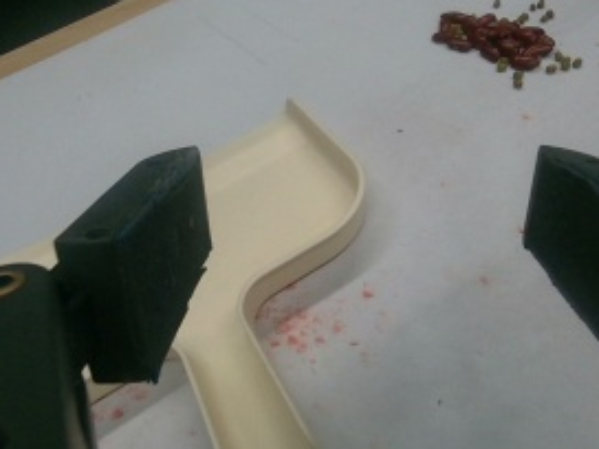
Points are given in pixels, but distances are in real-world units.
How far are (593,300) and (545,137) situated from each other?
0.16 metres

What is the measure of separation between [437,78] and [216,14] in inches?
7.91

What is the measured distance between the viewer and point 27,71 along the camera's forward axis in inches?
15.00

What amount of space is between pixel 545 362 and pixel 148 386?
0.476 feet

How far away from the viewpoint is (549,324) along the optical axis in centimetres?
16.4

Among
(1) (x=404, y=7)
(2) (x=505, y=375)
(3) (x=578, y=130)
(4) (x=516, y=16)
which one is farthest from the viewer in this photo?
(1) (x=404, y=7)

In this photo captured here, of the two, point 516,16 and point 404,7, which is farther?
point 404,7

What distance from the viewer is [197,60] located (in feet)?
1.11

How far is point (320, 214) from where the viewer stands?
22.1cm

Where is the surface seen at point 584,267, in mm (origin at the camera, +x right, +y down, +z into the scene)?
(53, 8, 84)

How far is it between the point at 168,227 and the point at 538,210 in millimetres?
75

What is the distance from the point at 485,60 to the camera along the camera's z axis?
0.872ft

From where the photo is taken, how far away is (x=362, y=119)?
0.843 ft

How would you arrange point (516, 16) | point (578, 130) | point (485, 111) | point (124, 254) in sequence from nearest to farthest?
point (124, 254)
point (578, 130)
point (485, 111)
point (516, 16)

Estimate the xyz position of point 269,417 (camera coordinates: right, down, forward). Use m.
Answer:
(-0.010, 0.067, 0.169)

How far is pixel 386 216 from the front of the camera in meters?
0.21

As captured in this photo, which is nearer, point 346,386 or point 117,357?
point 117,357

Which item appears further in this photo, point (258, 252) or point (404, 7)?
point (404, 7)

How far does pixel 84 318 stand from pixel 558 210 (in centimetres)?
8.7

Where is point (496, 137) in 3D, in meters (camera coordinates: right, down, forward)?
(0.097, -0.043, 0.226)

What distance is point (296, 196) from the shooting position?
23.1 centimetres

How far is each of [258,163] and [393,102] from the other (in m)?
0.08

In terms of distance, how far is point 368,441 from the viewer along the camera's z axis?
15.6cm
